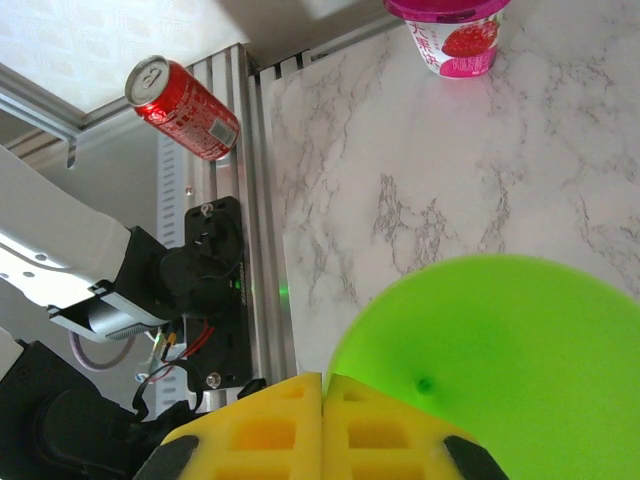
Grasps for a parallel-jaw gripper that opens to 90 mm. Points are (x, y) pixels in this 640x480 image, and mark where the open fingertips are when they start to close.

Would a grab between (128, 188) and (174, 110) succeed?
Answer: No

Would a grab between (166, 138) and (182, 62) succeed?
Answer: Yes

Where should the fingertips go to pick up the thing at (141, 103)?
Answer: [[145, 134], [197, 65]]

